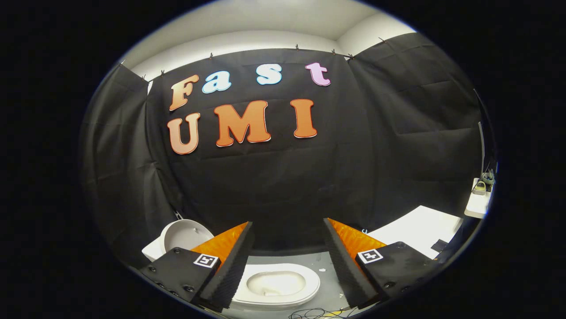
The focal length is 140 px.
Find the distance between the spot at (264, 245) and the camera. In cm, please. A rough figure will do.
110 centimeters
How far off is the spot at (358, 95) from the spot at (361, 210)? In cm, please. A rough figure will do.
123 centimeters
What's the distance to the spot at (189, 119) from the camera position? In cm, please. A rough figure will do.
90 centimeters
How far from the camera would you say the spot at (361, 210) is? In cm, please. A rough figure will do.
112 centimeters
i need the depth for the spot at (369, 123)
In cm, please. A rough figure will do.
111 centimeters
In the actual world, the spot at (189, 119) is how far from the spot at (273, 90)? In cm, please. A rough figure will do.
72 centimeters
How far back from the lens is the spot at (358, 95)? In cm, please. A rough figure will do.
110 centimeters
